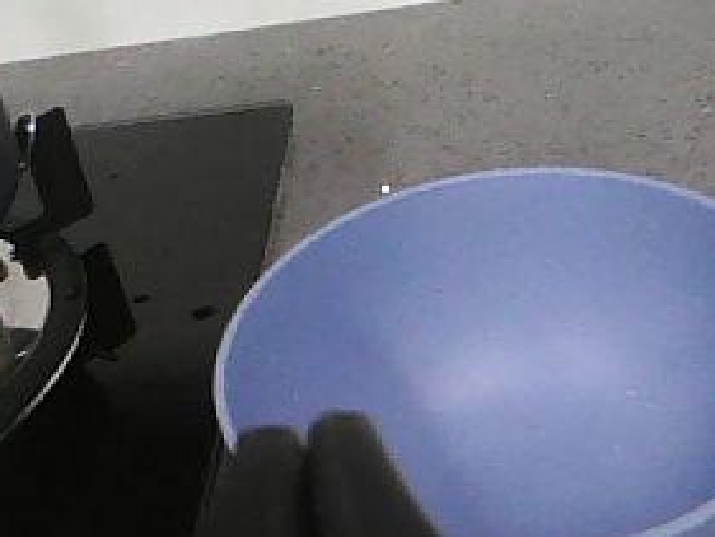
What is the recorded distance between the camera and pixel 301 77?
616 mm

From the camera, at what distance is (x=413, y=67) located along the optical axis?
1.977 feet

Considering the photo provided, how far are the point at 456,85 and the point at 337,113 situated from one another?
58 millimetres

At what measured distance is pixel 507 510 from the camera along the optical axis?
1.181ft

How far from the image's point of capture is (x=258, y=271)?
0.480m

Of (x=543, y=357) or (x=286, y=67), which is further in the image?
(x=286, y=67)

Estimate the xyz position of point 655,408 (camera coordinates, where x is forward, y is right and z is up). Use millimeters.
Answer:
(362, 84, -39)

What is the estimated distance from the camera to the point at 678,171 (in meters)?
0.493

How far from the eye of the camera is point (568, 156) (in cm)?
51.8

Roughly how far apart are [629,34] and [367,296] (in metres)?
0.278

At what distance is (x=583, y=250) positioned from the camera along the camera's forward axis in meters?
0.377

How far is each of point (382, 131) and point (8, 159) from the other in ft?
0.618

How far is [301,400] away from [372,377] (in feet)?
0.104

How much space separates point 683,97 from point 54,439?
0.300 m

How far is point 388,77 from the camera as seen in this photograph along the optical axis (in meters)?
0.600

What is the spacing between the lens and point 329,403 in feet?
1.203

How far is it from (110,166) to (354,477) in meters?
0.481

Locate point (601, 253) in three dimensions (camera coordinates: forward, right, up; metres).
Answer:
(0.373, 0.072, 0.005)

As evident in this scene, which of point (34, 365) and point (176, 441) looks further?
point (34, 365)

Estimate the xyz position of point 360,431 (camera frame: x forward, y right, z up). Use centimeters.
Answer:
(11.3, 0.0, -1.4)

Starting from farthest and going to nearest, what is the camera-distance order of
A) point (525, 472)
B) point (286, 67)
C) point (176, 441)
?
1. point (286, 67)
2. point (176, 441)
3. point (525, 472)

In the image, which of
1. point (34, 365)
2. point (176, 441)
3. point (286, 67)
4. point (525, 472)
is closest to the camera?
point (525, 472)
